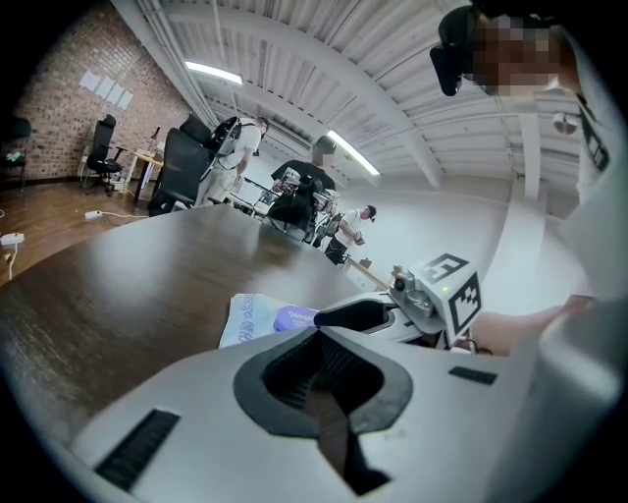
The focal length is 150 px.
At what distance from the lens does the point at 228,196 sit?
1553 mm

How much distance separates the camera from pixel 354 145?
274.5 centimetres

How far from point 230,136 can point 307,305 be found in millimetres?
1685

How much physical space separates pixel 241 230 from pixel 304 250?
1.266ft

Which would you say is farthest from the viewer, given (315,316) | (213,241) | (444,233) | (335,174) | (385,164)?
(335,174)

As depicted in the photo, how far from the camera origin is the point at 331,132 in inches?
75.94

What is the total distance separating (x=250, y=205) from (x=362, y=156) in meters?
1.957

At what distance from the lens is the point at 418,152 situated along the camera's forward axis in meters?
1.651

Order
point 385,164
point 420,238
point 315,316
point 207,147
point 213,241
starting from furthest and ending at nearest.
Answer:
point 385,164 → point 420,238 → point 207,147 → point 213,241 → point 315,316

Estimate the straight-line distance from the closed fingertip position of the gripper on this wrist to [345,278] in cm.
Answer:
64.9

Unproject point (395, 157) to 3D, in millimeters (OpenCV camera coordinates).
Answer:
(1591, -1859, 2422)

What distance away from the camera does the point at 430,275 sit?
141mm

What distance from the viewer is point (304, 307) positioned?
29.7 centimetres

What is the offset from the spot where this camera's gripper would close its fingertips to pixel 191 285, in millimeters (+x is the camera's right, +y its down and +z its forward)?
(-187, -4, 66)

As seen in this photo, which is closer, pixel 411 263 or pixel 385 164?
pixel 411 263

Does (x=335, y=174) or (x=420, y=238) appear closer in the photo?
(x=420, y=238)

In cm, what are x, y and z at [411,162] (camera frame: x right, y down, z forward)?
(183.6, -170.1, 227.7)

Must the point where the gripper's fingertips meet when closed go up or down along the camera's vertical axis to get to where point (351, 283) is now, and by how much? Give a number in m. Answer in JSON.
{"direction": "down", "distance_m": 0.101}

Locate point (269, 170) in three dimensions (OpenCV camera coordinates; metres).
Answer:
(-1.590, -2.815, 4.626)

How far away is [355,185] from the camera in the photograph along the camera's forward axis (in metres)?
4.184

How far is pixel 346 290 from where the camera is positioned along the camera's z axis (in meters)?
0.553

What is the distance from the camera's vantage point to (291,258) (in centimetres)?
56.7

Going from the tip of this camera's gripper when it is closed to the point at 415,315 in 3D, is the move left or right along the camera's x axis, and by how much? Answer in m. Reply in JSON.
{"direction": "right", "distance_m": 0.096}

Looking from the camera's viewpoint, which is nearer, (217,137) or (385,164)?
(217,137)

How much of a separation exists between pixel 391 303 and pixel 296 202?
96.4 cm

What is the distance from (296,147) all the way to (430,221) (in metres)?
3.543

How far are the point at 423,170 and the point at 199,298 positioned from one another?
2.938 meters
